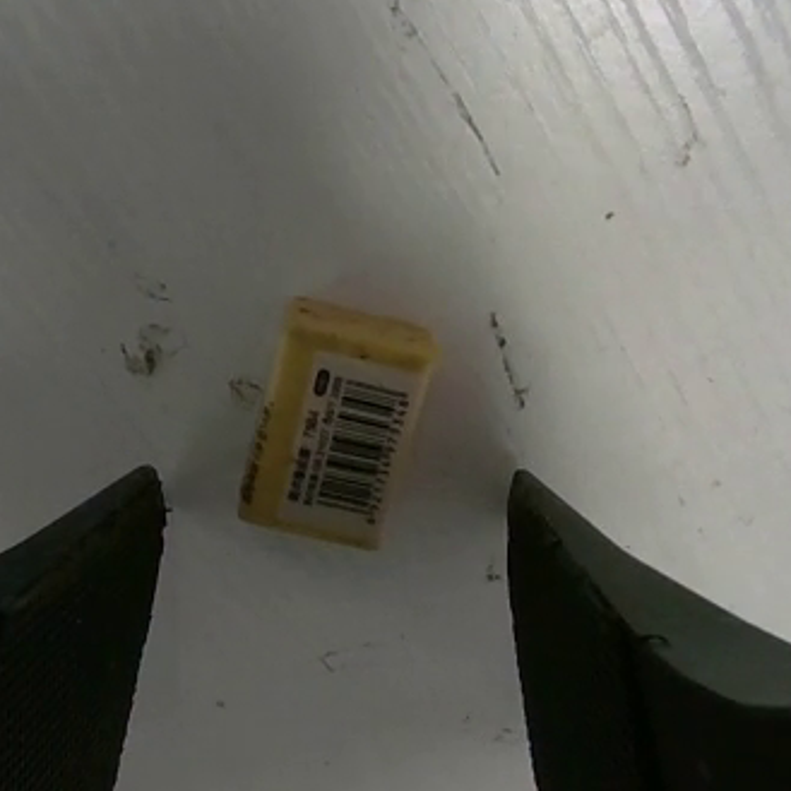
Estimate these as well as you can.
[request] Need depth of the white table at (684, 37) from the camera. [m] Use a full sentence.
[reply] The white table at (684, 37) appears at a camera distance of 0.125 metres.
